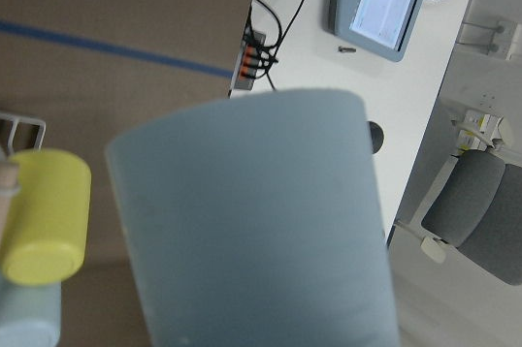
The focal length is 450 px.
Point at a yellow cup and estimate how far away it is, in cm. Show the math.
Position in the image: (44, 236)
Endpoints: (38, 284), (53, 149)
Apparent span = sqrt((53 - 38)^2 + (284 - 149)^2) = 136 px
True span ≈ 10.0 cm
Depth = focal length * true span / apparent span = 450 * 10.0 / 136 = 33.1 cm
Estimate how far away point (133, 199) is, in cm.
11.6
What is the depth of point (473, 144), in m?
2.09
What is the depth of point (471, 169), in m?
1.83
